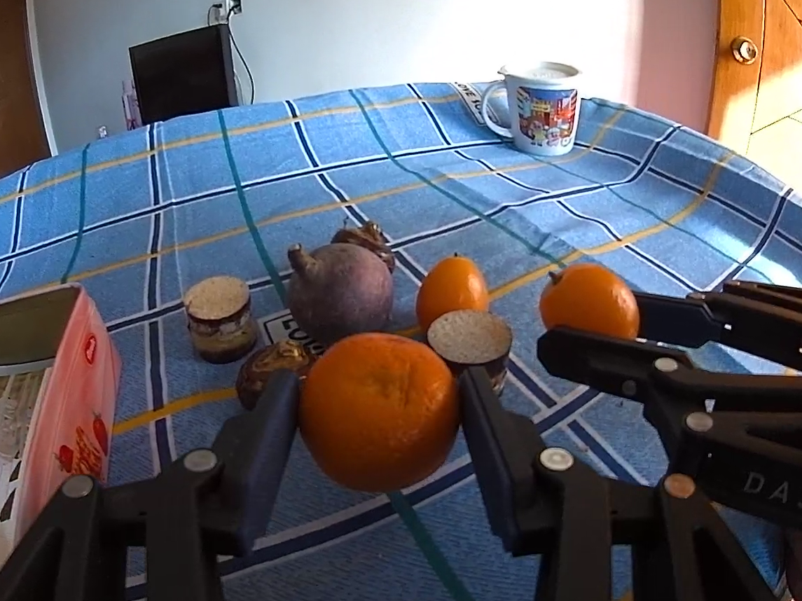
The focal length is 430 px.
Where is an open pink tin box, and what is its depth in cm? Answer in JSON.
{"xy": [90, 351], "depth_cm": 15.5}
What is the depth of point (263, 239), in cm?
29.3
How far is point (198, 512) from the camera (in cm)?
6.2
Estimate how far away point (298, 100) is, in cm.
44.6
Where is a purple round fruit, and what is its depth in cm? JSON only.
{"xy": [342, 292], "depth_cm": 18.0}
